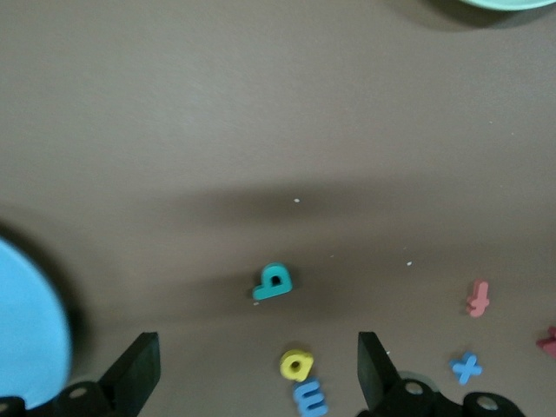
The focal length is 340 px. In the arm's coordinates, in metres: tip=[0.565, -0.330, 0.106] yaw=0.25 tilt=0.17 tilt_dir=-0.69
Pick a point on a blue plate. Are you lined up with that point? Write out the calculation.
Blue plate: pixel (36, 338)
Where the gripper would land: (254, 258)
Offset right in the picture ~ -0.170 m
Offset up in the picture ~ -0.052 m
Picture right, in the arm's axes = (cos(yaw), sin(yaw)) = (cos(0.25), sin(0.25)) = (0.969, 0.247)
Picture up, in the arm's axes = (-sin(yaw), cos(yaw)) = (-0.247, 0.969)
Move = offset right * picture right + offset up * picture up = -0.170 * (0.969, 0.247) + (-0.052) * (-0.247, 0.969) = (-0.152, -0.092) m
Target = tip + move = (0.565, -0.330) + (-0.152, -0.092) = (0.413, -0.422) m
Length of the move = sqrt((-0.152)**2 + (-0.092)**2) = 0.178 m
Lined up (within 0.02 m)? 0.178 >= 0.02, so no
